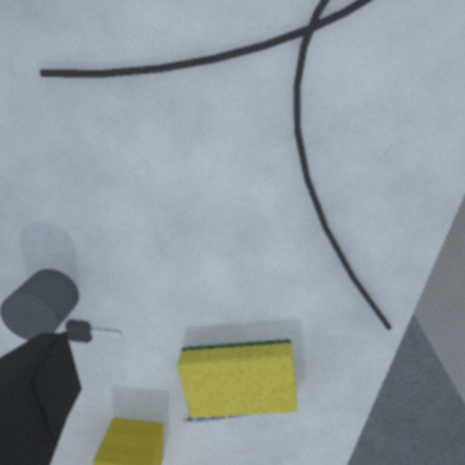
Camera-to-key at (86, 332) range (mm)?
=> Maybe 409 mm.
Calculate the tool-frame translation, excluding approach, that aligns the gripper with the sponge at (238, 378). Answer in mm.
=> 22 mm left and 209 mm down, roughly.
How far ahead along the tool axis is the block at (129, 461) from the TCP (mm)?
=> 201 mm from the fingertips.
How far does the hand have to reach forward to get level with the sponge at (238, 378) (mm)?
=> About 223 mm along the axis.
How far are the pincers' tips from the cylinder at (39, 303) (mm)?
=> I'd put it at 309 mm.
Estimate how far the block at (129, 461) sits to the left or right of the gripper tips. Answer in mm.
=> 134 mm left or so.
